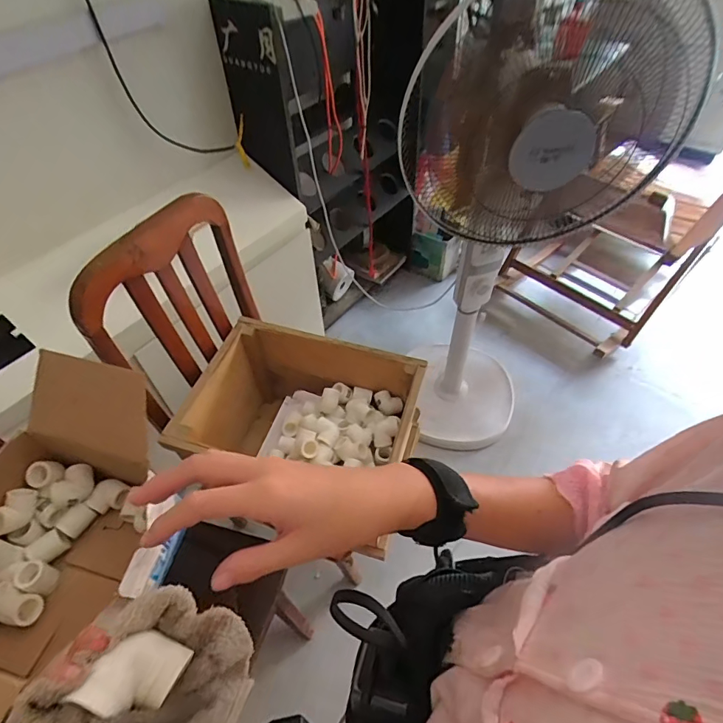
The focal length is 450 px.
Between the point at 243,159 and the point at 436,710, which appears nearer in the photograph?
the point at 436,710

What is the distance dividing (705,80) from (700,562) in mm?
682

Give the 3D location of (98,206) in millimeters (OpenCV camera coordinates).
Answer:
(-581, -343, 992)

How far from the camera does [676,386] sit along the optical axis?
163.4cm

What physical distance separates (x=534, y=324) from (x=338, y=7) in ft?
4.160

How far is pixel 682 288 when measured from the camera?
5.540 ft

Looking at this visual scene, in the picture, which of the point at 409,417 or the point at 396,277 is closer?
the point at 409,417

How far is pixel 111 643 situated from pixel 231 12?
3.859 ft

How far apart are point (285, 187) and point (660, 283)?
148.4cm

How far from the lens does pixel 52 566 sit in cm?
58.5

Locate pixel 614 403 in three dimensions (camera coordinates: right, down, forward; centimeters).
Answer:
(89.2, 14.7, 158.6)

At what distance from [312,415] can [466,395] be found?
2.772 ft

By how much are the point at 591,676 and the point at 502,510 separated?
0.432 ft

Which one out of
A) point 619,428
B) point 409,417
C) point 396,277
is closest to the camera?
point 409,417

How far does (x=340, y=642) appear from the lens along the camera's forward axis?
94.9cm

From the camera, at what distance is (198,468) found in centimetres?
25.5

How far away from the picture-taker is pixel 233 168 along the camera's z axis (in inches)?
45.82

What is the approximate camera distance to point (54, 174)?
904 mm

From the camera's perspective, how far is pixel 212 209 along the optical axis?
0.790m

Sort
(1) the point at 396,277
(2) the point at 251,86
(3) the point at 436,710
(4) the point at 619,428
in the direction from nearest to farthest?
(3) the point at 436,710 < (2) the point at 251,86 < (4) the point at 619,428 < (1) the point at 396,277

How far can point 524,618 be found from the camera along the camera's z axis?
9.37 inches

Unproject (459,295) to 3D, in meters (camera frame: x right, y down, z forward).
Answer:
(0.267, -0.179, 1.220)

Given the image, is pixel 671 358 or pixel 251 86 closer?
pixel 251 86
